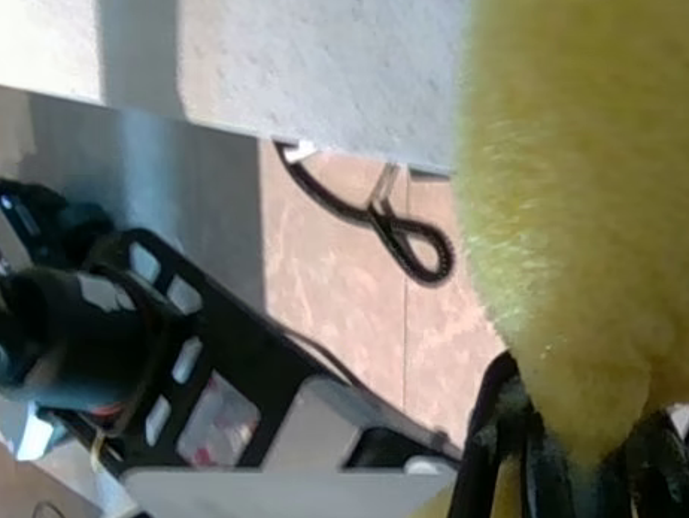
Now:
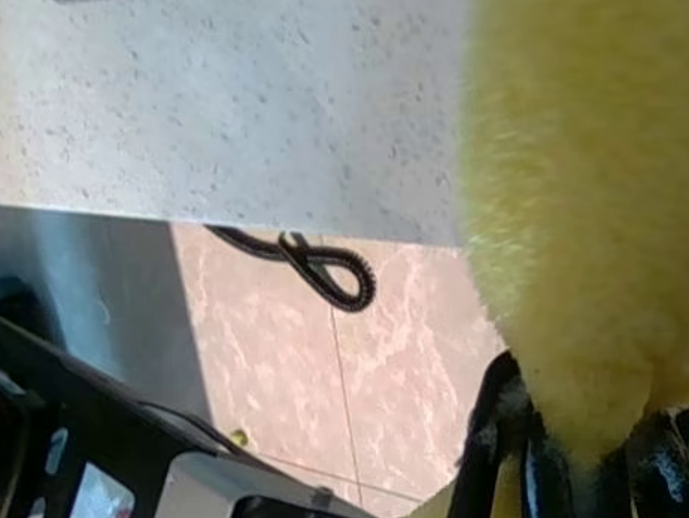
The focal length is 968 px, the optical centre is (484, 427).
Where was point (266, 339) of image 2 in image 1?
[336, 300]
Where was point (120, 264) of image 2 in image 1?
[202, 207]
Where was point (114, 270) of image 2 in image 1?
[195, 212]
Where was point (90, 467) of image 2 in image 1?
[217, 380]
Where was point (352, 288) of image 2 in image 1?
[431, 263]
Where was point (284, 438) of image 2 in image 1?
hidden
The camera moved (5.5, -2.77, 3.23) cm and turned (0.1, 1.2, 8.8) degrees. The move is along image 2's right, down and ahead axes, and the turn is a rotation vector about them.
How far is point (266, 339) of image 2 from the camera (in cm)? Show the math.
Same point in image 1: (336, 300)
Lens distortion: small
Without the rotation = (336, 300) rotated by (-0.1, -1.2, -8.8) degrees = (298, 327)
Shift in x = 298 - 266 = 32 px
Pixels from centre = 298 - 484 = -186 px
Depth = (focal length · move right - pixels from centre · move ahead) / shift = (968 · 5.5 - (-186) · 3.23) / 32 = (5324 - (-600.78)) / 32 = 5924.78 / 32 = 185.1 cm
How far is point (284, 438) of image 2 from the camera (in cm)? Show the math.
Same point in image 1: hidden, so can't triangulate
Estimated depth ≈ 195.3 cm
